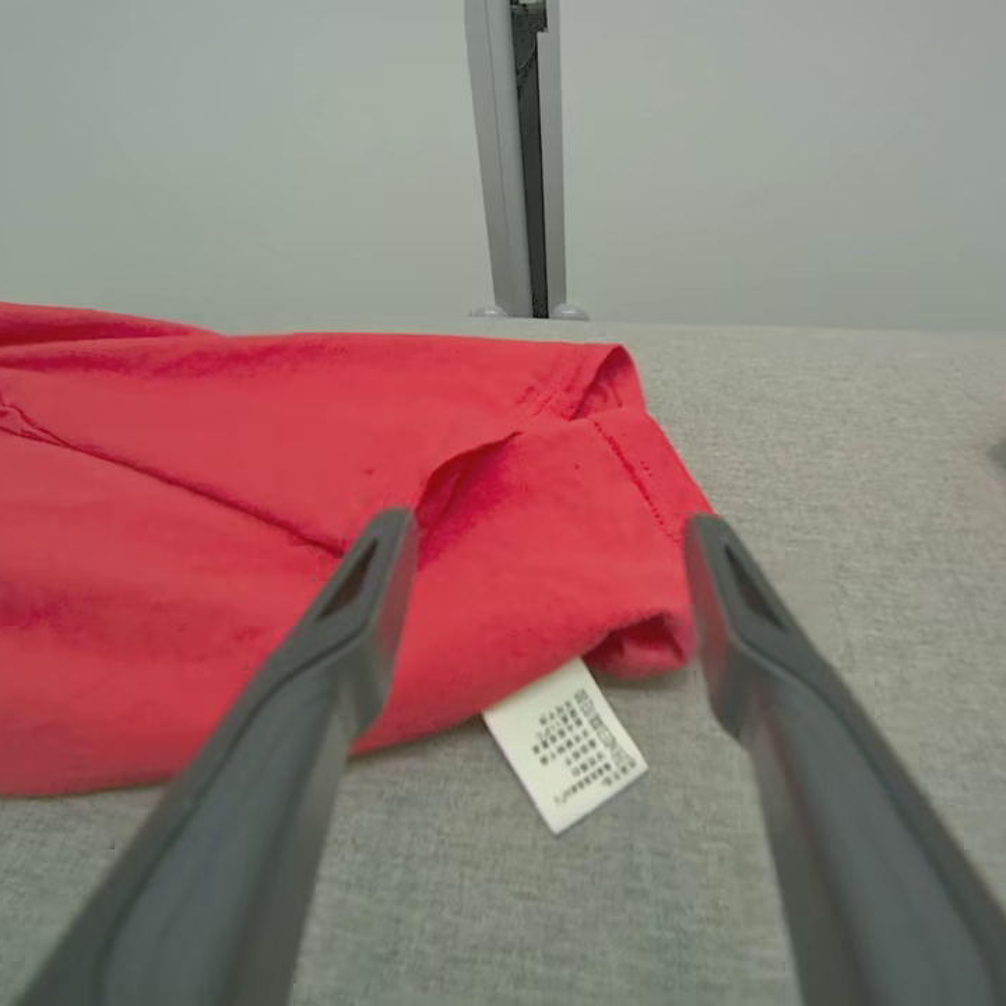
> Find the true width of the white care label at pixel (565,744).
a) 1.4 centimetres
b) 2.5 centimetres
c) 0.8 centimetres
b
> What's the depth to the white care label at pixel (565,744)?
a) 7.7 centimetres
b) 4.0 centimetres
c) 15.0 centimetres
d) 29.0 centimetres
c
> Checking: how far is the red cloth at pixel (225,475) from my camera right now?
a) 20.6 centimetres
b) 13.6 centimetres
a
